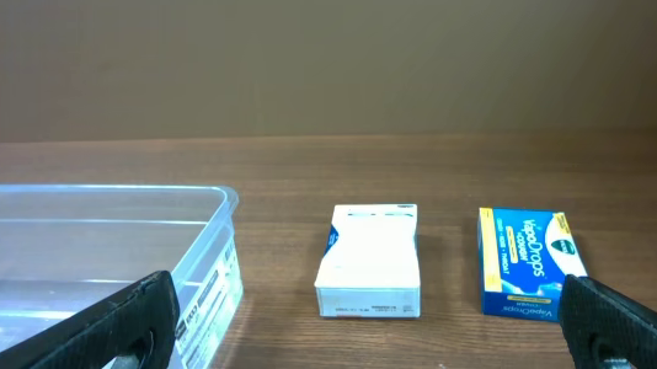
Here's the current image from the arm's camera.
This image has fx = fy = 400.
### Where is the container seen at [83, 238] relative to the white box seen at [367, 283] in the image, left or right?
Left

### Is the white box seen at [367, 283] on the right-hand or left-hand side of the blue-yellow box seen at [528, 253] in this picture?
Left

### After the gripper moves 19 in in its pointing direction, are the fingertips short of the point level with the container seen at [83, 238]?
Nope

